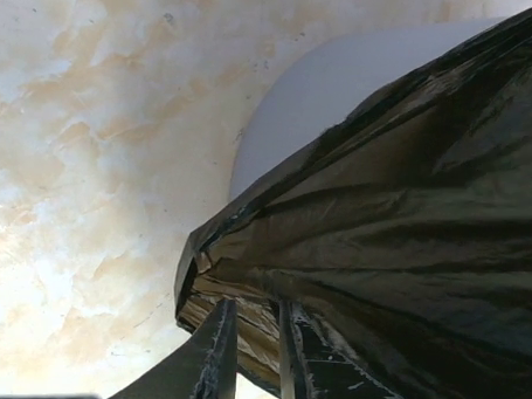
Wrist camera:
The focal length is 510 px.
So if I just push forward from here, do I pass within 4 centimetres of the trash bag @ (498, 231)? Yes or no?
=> No.
